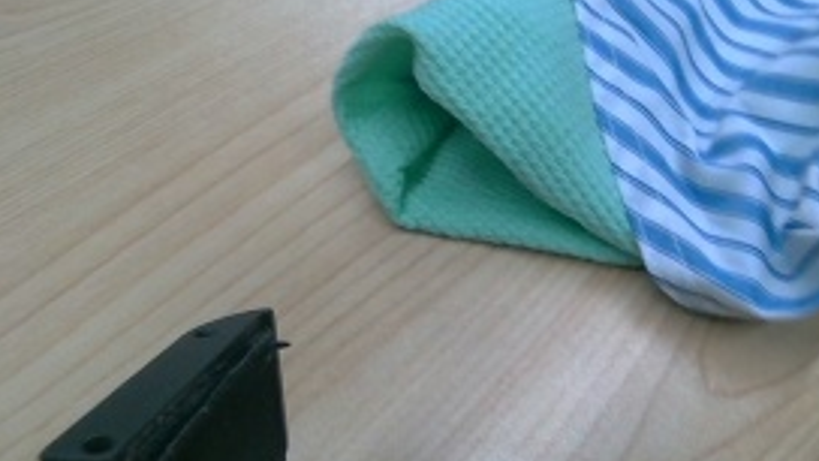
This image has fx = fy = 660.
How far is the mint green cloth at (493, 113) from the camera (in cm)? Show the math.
True size ≈ 5.7 cm
Endpoints: (345, 135), (589, 99)
Apparent size = √((589 − 345)² + (135 − 99)²) = 247 px
Distance from the camera = focal length × true size ÷ apparent size = 660 × 5.7 ÷ 247 = 15.2 cm
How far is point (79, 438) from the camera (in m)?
0.060
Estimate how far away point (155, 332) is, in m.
0.144
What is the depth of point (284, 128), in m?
0.174
